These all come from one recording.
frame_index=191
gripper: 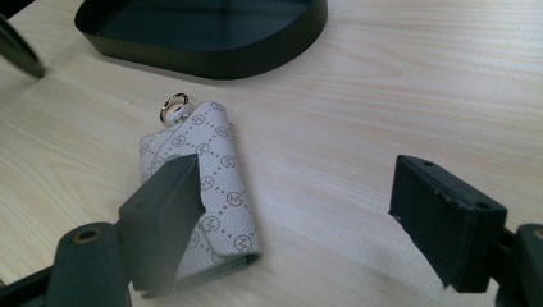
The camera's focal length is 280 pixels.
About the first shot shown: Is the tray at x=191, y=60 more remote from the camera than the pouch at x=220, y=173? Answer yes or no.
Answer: yes
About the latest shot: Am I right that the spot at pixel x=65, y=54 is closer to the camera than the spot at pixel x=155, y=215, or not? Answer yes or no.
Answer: no
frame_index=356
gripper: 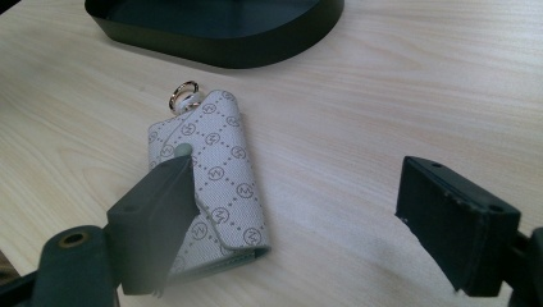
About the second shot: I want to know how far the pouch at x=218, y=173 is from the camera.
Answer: Roughly 5.7 in from the viewpoint.
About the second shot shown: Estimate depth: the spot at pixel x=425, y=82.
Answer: It's 7.0 in away.
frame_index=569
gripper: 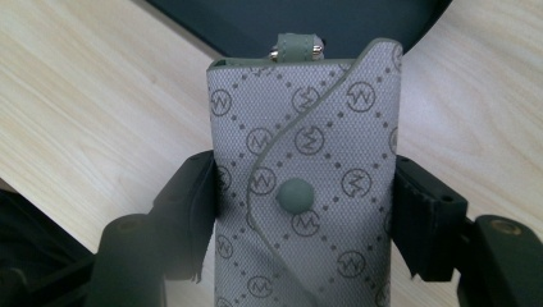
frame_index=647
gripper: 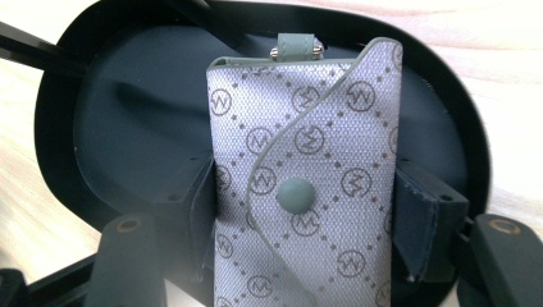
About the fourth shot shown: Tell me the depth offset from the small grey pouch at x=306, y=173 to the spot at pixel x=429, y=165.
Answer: Around 1.8 in deeper.
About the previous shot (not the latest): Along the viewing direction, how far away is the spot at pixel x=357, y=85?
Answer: 2.9 in or so.
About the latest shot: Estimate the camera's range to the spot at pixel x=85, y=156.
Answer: Around 9.1 in.
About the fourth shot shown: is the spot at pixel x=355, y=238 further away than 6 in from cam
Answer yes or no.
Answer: no
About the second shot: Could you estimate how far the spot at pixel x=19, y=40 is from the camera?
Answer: Roughly 14.5 in from the viewpoint.
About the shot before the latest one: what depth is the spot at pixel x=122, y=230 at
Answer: 2.5 in, roughly.
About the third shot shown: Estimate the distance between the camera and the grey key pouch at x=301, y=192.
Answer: Roughly 3.0 in from the viewpoint.
